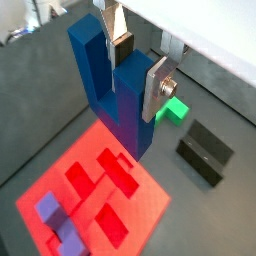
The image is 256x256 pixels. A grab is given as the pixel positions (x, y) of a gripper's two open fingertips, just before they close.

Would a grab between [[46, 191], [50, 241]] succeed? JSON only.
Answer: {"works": true}

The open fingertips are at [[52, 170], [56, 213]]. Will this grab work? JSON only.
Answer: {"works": false, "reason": "finger_hits_object"}

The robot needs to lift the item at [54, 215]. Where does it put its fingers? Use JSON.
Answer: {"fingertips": [[42, 229], [64, 198]]}

